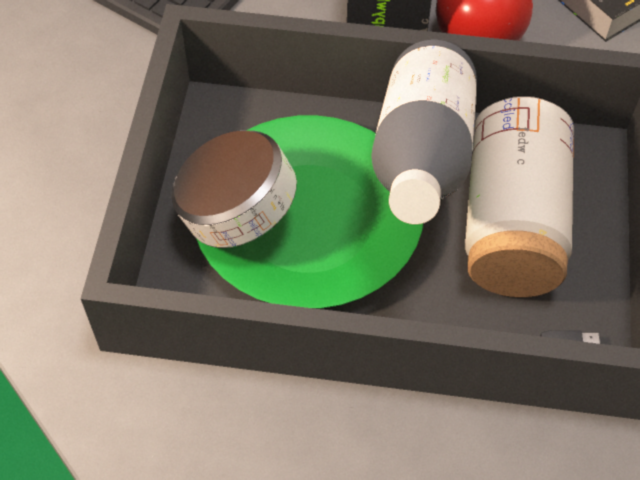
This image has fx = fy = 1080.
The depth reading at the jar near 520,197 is 729 mm.
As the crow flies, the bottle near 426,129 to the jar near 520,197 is 100 mm.
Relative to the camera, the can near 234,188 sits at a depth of 733 mm.
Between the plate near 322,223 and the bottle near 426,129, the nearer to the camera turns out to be the bottle.
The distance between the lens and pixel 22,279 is 780 mm.
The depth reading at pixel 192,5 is 902 mm.
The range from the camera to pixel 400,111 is 688 mm.
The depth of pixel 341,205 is 807 mm.
